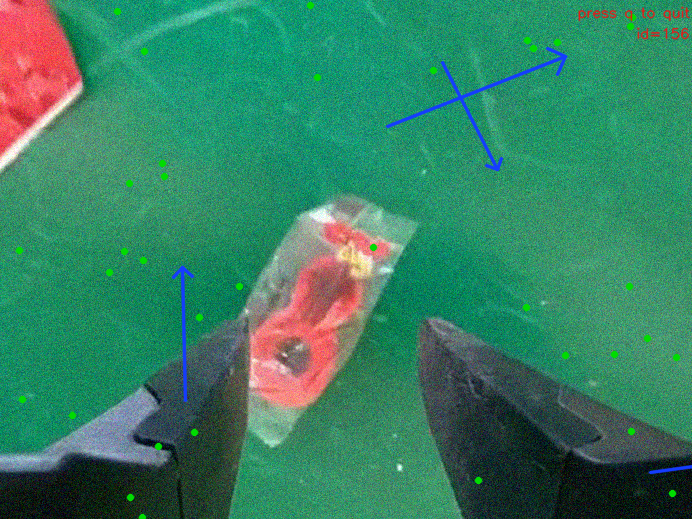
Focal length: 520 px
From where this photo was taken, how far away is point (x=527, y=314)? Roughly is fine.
15 centimetres.
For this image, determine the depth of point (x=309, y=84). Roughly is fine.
Looks like 15 centimetres.
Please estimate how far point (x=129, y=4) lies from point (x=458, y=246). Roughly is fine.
About 12 centimetres, straight-line.
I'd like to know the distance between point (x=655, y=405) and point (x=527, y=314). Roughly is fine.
It comes to 4 centimetres.
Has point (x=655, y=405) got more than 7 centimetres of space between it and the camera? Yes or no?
Yes.
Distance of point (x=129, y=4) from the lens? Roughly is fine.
The depth is 14 centimetres.
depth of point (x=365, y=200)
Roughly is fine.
Somewhere near 15 centimetres.
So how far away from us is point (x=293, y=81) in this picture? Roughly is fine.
It's 15 centimetres away.
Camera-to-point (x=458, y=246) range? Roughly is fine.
That's 15 centimetres.
